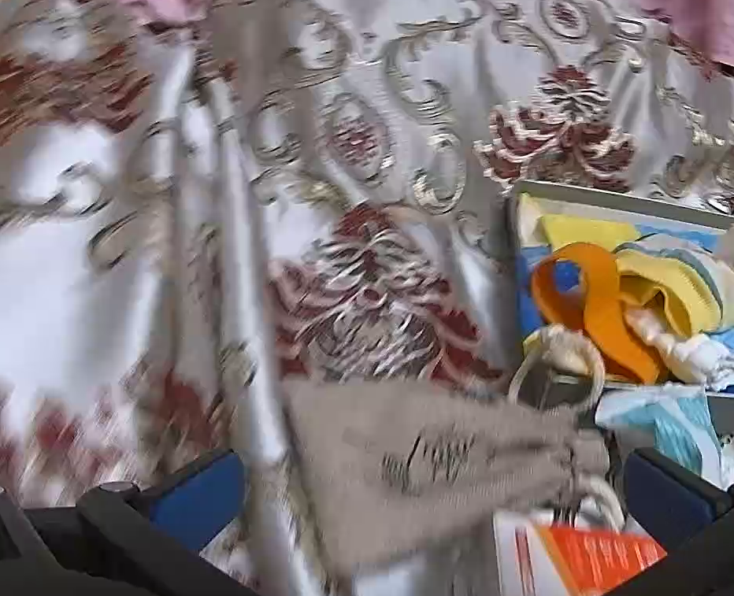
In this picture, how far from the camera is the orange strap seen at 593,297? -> Around 32 centimeters.
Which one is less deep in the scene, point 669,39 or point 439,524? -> Point 439,524.
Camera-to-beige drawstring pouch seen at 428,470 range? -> Around 22 centimeters.
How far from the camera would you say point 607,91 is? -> Around 52 centimeters.
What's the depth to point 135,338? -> Around 21 centimeters.
